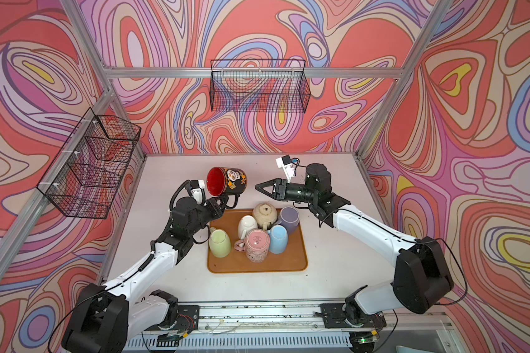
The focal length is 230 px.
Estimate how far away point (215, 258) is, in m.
0.874
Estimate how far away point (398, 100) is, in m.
0.977
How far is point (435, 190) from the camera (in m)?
0.783
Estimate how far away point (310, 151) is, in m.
1.270
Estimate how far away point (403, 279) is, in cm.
44.8
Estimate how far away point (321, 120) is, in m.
1.122
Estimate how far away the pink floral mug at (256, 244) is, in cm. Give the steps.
Edge pixels: (245, 255), (268, 232)
Actual span ≈ 11.5 cm
Span in the image = sqrt((268 - 245)^2 + (255 - 232)^2) = 33 px
Depth = focal length * actual span / span in the image = 230 * 11.5 / 33 = 80.2 cm
